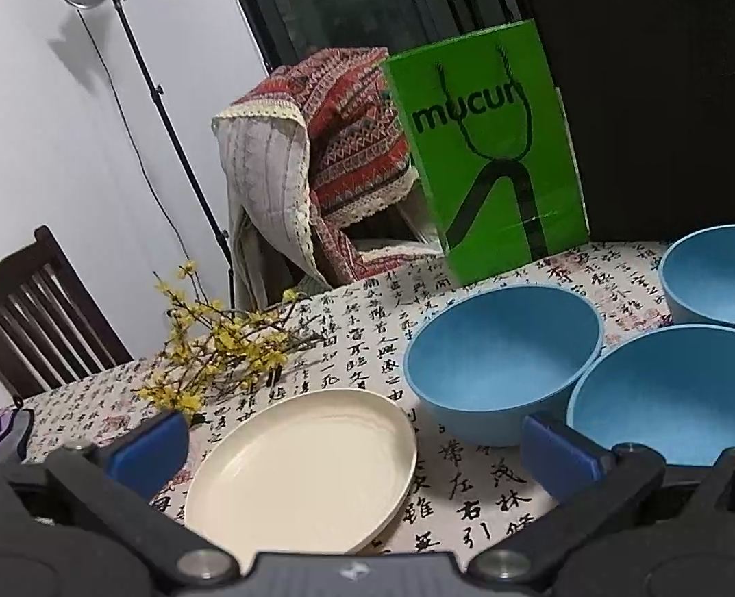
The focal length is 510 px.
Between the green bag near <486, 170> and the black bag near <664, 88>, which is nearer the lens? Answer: The black bag
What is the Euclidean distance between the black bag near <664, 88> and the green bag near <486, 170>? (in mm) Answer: 227 mm
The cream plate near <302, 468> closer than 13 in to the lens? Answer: No
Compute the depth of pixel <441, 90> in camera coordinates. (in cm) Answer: 51.0 cm
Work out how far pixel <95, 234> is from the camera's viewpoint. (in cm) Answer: 144.5 cm
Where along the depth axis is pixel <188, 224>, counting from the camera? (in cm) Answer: 188.2 cm
